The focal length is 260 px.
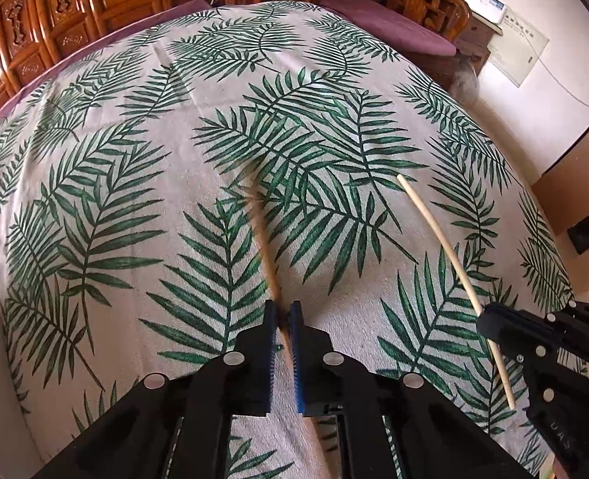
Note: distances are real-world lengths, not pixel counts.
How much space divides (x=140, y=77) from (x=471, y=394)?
41.1 cm

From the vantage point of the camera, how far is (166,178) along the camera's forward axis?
0.504 ft

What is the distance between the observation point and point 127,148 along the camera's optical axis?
0.163m

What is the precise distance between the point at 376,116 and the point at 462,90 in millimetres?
1432

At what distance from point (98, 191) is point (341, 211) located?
0.172 m

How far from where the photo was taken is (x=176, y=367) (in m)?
0.111

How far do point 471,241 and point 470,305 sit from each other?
4.9 centimetres

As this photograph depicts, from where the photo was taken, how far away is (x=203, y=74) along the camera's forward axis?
207mm

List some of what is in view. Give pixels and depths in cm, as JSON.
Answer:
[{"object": "palm-leaf cloth", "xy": [125, 194], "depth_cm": 14.6}]

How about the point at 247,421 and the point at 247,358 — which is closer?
the point at 247,358

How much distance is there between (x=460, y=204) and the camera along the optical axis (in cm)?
17.2

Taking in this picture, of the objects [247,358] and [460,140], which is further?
[460,140]

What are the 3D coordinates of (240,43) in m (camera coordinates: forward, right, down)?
(0.242, -0.062, -0.241)

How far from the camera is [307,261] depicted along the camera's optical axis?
142 mm

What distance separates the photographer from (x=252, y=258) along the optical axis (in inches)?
5.47

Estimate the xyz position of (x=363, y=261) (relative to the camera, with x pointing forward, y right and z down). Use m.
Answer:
(0.145, 0.040, 0.013)

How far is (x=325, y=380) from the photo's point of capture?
0.073 m

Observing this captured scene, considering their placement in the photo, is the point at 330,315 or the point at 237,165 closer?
the point at 330,315
